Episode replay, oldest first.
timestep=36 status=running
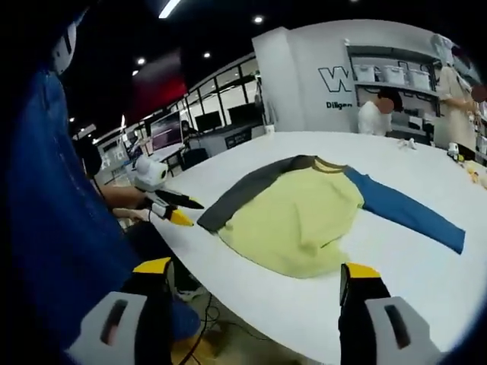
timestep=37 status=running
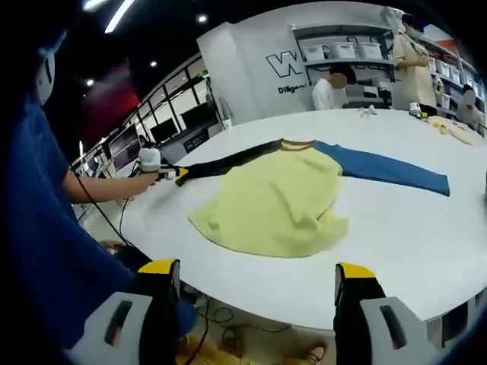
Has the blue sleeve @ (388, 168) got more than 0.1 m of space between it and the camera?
yes
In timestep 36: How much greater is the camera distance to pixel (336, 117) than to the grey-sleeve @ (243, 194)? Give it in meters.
1.83 m
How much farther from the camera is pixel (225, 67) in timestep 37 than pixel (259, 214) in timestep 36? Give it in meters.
1.79 m
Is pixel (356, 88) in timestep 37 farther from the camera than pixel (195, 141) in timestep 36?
no
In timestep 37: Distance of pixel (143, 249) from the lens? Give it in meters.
0.34 m
